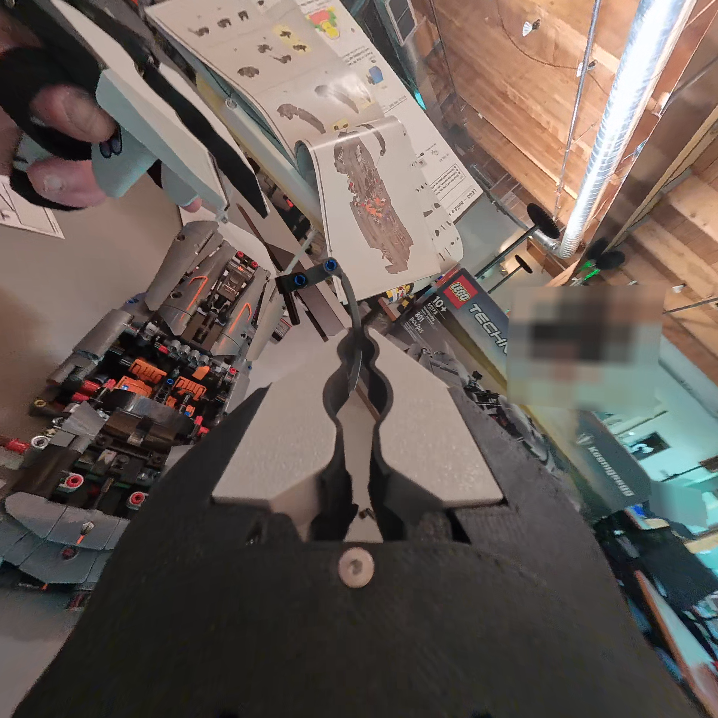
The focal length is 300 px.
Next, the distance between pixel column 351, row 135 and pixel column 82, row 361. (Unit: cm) 39.7 centimeters
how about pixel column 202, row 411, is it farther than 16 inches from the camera Nope
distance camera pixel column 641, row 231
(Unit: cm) 437.8 centimeters
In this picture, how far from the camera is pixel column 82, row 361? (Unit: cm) 20.7 centimeters
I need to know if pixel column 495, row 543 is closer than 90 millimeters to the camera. Yep
